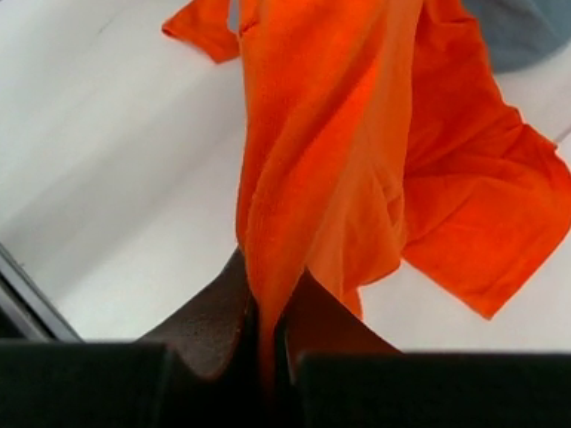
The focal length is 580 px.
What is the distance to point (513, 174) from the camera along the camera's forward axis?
457mm

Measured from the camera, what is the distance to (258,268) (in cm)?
10.2

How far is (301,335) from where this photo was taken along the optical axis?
85 millimetres

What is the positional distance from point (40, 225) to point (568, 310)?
1.402 ft

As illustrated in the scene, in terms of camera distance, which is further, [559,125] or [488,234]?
[559,125]

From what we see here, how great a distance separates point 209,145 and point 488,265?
0.254 metres

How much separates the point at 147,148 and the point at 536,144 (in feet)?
1.082

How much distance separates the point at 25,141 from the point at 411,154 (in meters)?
0.352

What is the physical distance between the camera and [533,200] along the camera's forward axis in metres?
0.449

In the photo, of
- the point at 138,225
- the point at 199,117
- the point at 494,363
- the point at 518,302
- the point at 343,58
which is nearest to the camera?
the point at 494,363

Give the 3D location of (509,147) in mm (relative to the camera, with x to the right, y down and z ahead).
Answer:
(181, -54, 469)

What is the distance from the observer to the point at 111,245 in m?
0.482

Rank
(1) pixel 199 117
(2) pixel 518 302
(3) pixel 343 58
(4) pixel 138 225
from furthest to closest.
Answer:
(1) pixel 199 117 → (4) pixel 138 225 → (2) pixel 518 302 → (3) pixel 343 58

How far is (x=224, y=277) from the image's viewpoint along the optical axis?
114 millimetres

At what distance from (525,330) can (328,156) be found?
0.384m

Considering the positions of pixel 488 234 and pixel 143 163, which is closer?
pixel 488 234

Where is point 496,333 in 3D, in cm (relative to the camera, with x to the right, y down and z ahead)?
(15.3, 8.7, 42.9)

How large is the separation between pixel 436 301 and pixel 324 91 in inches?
14.74

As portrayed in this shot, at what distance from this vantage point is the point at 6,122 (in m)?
0.545

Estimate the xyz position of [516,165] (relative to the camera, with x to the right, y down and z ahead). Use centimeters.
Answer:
(18.3, -3.9, 46.0)

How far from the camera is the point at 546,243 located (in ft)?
1.463

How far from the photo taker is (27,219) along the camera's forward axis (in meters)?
0.498

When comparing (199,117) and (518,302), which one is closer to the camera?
(518,302)
